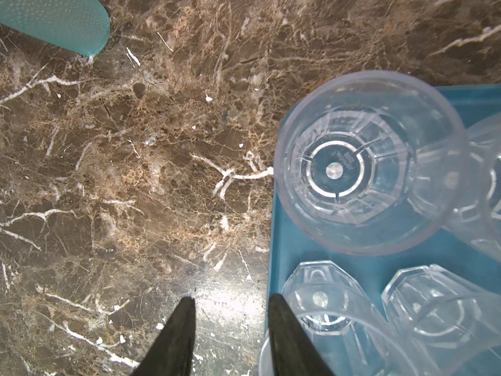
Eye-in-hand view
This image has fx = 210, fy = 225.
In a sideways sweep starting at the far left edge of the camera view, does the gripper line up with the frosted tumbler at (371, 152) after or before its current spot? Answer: After.
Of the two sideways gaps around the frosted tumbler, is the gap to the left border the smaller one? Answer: No.
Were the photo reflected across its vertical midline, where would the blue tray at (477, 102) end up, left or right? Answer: Left.
